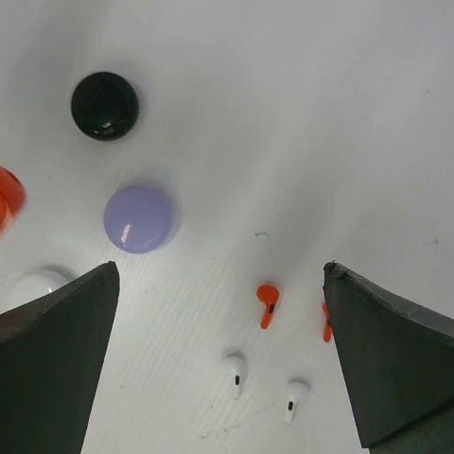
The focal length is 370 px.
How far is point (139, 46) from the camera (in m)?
0.274
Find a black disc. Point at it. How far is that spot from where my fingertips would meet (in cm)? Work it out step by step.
Where the fingertips would meet: at (220, 269), depth ≈ 14.9 cm
Black disc: at (104, 99), depth ≈ 25.8 cm
Ahead = object depth - fingertip depth = 25.8 - 14.9 = 10.9 cm
Right of the fingertips ≈ -8.3 cm
Down from the fingertips ≈ -10.7 cm
Total distance = sqrt(ahead^2 + right^2 + down^2) = sqrt(10.9^2 + (-8.3)^2 + (-10.7)^2) = 17.4 cm
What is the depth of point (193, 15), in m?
0.270
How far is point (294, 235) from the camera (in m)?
0.271
